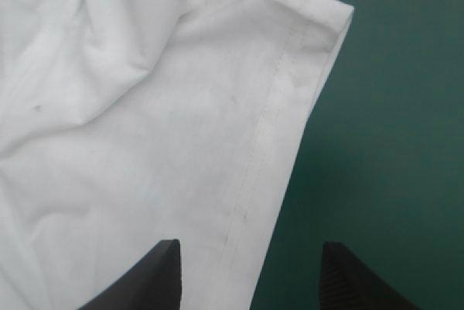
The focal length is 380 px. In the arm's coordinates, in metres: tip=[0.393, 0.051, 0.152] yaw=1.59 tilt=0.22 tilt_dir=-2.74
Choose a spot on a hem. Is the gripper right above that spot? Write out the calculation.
Hem: at (264, 154)
Spot straight below the gripper: (260, 210)
Error right in the picture: about 0.002 m
Error up in the picture: about 0.028 m
Picture right, in the arm's axes = (cos(yaw), sin(yaw)) = (cos(1.59), sin(1.59)) = (-0.019, 1.000)
Picture up, in the arm's axes = (-sin(yaw), cos(yaw)) = (-1.000, -0.019)
Move = error right * picture right + error up * picture up = 0.002 * (-0.019, 1.000) + 0.028 * (-1.000, -0.019) = (-0.028, 0.001) m
Target = tip + move = (0.393, 0.051) + (-0.028, 0.001) = (0.365, 0.052) m
Distance to move = sqrt((-0.028)^2 + 0.001^2) = 0.028 m
Lined up (within 0.02 m)? 0.028 >= 0.02, so no
